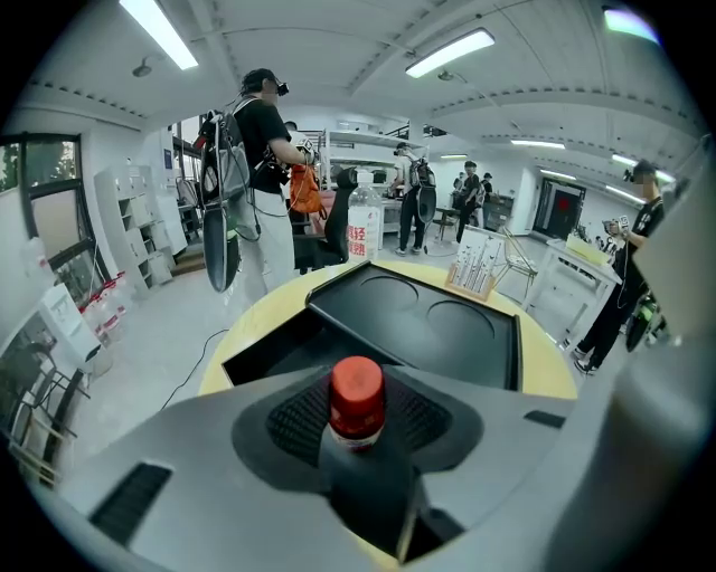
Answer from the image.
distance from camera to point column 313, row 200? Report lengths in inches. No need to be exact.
45 in
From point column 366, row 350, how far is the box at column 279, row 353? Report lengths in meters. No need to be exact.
0.12 m
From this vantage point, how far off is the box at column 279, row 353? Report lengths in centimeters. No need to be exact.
20 cm
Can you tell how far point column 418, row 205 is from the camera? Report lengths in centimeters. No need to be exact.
209 cm
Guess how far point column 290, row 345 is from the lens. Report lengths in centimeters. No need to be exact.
21 cm
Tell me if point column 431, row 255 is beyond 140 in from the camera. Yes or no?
no
